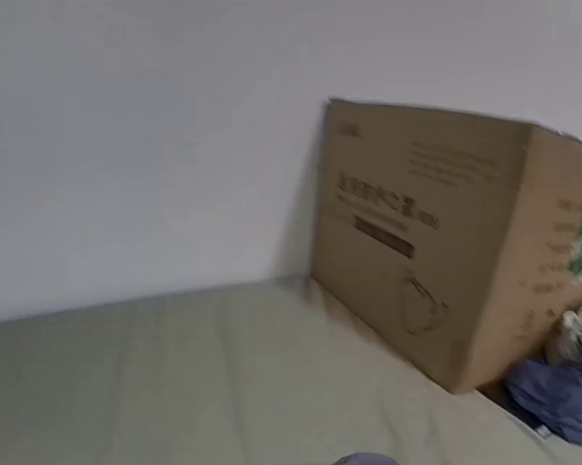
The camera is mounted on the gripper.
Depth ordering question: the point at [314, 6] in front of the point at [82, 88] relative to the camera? no
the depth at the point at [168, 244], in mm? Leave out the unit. 1006
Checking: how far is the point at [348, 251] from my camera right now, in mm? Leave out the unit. 1005
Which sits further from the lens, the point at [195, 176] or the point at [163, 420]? point at [195, 176]
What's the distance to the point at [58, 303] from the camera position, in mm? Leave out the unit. 908
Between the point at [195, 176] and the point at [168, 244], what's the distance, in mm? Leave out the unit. 179
